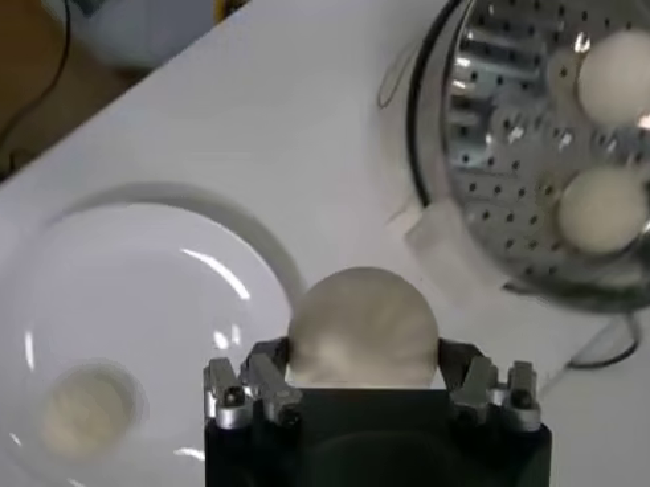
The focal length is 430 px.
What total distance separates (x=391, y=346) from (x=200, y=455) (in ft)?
1.238

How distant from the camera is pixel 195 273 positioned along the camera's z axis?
1.537 feet

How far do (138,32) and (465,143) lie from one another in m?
0.813

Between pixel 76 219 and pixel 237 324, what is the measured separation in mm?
193

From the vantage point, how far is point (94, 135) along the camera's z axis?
1.469 feet

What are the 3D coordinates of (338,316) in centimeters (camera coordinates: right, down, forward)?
(0.7, 3.8, 22.4)

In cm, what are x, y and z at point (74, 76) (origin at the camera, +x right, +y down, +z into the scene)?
(-63.0, -42.2, 111.2)

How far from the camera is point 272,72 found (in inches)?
18.64

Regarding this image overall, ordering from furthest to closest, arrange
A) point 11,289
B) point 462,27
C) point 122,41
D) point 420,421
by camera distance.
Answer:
1. point 122,41
2. point 11,289
3. point 462,27
4. point 420,421

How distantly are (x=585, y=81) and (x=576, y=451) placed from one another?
402 millimetres

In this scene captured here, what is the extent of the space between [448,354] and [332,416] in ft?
0.323

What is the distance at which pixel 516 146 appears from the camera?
37.4 centimetres

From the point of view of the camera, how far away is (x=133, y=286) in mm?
461

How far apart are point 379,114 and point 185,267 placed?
0.901 ft

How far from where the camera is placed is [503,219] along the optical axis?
1.245ft

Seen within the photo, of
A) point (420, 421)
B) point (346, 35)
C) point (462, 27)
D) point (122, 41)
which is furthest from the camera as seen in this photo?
point (122, 41)

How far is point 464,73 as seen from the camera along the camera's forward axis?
1.183 feet

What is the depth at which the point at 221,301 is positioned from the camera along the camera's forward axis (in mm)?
477

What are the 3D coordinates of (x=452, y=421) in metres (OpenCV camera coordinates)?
(0.043, 0.060, 0.145)

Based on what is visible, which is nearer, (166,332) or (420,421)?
(420,421)

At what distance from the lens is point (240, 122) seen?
1.548 ft

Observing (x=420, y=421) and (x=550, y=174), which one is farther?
(x=550, y=174)

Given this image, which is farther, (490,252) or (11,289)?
(11,289)
